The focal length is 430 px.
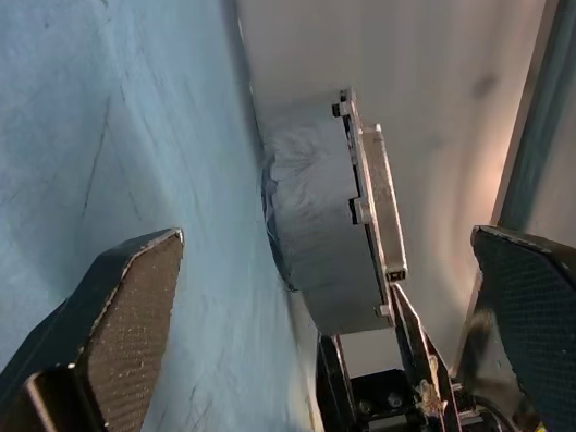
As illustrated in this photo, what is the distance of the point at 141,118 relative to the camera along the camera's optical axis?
0.735 feet

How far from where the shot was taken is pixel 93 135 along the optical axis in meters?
0.174

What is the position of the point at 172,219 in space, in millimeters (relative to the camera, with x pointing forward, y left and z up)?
(261, 70, -2)

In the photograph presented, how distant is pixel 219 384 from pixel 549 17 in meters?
0.549

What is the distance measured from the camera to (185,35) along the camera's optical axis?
0.324 m

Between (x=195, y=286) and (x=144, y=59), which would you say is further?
(x=195, y=286)

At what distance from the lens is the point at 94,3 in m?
0.183

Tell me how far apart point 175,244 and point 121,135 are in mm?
120

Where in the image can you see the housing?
(325, 237)

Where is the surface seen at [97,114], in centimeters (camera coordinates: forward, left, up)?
(17.9, 8.0, 4.3)

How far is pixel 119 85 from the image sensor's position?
0.662 feet

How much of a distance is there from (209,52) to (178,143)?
156 millimetres

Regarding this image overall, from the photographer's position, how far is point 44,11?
0.148 meters

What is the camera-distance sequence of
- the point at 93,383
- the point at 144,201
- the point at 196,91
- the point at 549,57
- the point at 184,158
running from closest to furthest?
the point at 93,383 < the point at 144,201 < the point at 184,158 < the point at 196,91 < the point at 549,57

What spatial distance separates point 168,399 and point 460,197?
2.227 feet

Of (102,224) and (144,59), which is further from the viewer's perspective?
(144,59)

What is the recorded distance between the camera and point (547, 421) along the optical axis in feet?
0.257

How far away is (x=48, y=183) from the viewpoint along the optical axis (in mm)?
143
